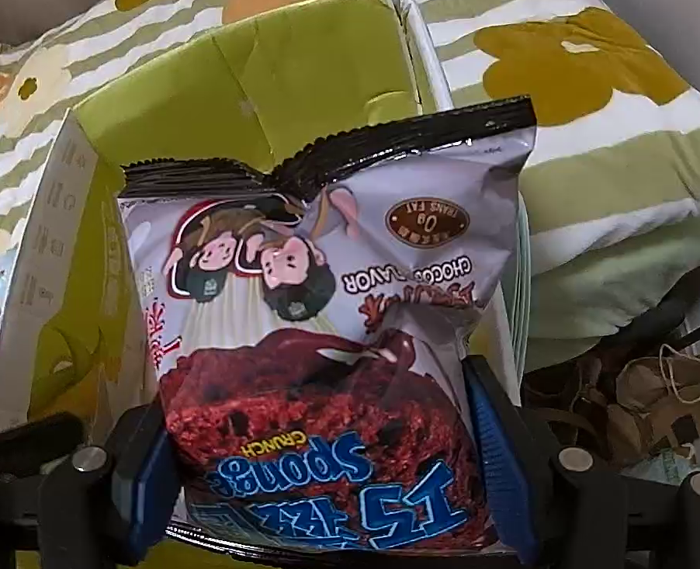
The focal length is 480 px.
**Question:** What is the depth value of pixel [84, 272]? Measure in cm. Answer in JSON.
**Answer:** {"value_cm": 29}

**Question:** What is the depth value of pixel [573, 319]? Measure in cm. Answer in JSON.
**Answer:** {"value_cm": 56}

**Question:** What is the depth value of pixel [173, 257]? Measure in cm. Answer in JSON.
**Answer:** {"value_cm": 11}

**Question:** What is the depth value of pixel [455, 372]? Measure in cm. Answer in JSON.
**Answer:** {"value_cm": 10}

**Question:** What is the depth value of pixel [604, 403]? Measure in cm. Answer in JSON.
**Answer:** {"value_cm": 61}

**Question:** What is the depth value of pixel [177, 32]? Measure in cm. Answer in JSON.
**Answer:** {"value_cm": 86}

